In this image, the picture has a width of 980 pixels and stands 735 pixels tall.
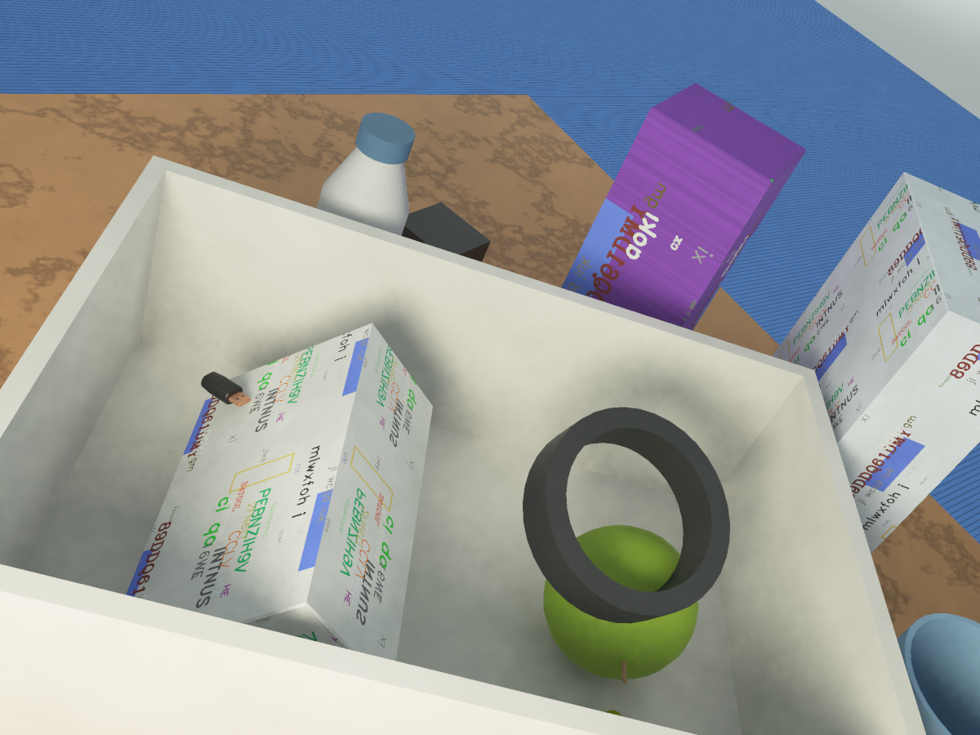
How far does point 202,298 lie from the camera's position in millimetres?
545

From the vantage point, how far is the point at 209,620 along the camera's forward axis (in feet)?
1.063

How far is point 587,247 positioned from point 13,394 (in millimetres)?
356

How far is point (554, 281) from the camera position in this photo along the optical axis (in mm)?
765

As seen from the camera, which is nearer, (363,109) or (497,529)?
(497,529)

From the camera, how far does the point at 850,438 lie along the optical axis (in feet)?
1.745

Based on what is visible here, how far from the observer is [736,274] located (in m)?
2.781

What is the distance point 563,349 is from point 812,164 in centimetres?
330.8

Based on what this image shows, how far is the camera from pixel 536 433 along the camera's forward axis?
1.962ft

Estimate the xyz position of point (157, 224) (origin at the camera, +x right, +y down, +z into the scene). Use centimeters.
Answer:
(-17.4, -7.4, 51.4)

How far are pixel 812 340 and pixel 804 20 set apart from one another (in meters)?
4.849

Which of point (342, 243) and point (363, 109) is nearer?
point (342, 243)

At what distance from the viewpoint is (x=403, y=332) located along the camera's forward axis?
0.553m

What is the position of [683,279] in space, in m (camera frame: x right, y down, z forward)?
(0.116, -0.053, 0.590)

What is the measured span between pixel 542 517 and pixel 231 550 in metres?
0.132

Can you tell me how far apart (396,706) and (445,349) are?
0.255 m

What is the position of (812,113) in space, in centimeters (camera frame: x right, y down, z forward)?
(130.2, -102.8, 397.9)

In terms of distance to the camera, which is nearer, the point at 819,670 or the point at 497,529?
the point at 819,670

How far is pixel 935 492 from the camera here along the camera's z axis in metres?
2.338

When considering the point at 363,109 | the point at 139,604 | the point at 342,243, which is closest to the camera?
the point at 139,604

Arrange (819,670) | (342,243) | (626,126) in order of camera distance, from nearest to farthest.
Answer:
(819,670), (342,243), (626,126)

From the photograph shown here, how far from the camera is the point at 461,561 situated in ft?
1.737

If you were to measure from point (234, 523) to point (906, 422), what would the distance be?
346 mm
